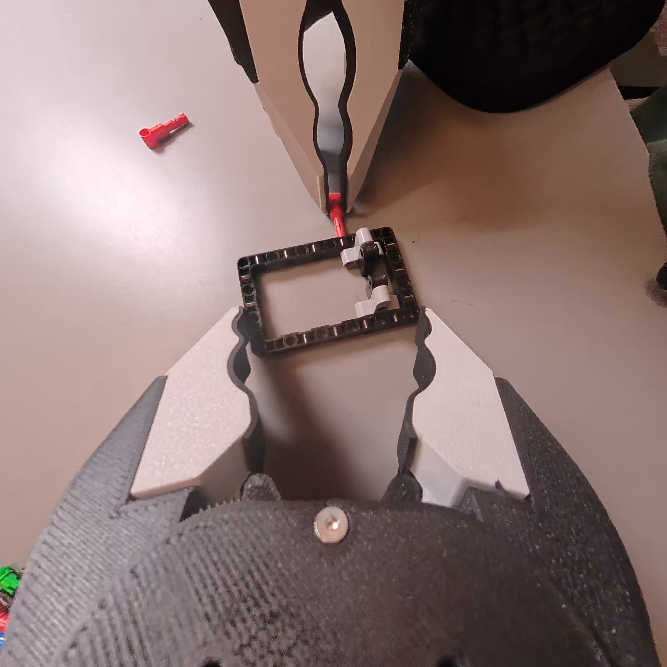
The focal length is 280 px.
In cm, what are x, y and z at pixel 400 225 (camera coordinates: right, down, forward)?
(4.0, -6.4, 16.7)

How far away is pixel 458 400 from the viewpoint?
80 millimetres

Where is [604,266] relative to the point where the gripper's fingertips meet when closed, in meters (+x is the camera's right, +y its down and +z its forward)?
(0.155, -0.024, 0.007)

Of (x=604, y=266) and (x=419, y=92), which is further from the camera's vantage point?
(x=419, y=92)

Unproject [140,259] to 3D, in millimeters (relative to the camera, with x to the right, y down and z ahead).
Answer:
(-112, -43, 162)

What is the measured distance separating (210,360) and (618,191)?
0.250 meters

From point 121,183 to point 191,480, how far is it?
0.197 metres

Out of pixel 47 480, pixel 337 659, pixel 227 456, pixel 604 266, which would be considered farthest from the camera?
pixel 604 266

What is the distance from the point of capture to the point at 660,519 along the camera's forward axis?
0.128 metres

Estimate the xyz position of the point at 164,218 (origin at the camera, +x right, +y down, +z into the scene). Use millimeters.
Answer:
(-102, -69, 168)

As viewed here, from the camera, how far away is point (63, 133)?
0.601ft

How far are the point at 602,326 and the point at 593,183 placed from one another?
0.094m

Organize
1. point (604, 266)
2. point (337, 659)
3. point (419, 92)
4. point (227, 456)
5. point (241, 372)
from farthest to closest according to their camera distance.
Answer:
point (419, 92) > point (604, 266) > point (241, 372) > point (227, 456) > point (337, 659)

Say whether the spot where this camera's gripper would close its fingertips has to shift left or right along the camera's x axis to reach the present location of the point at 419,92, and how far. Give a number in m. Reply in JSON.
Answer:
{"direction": "right", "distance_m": 0.059}

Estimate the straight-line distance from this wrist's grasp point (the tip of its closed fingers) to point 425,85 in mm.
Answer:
174

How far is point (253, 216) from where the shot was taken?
0.169 m

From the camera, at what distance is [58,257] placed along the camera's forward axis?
6.35 inches

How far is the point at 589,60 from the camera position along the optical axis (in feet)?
0.604

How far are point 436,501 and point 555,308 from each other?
0.459 ft

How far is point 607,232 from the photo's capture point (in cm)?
16.5

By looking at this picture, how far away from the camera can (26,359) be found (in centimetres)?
14.7

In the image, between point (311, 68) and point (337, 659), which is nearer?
point (337, 659)

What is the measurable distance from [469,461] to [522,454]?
0.53 inches

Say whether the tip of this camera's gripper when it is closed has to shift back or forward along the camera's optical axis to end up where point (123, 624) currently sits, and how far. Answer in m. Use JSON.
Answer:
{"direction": "back", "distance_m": 0.113}

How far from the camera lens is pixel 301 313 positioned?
154 millimetres

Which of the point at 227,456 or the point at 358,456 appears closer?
the point at 227,456

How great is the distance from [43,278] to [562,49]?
1.118ft
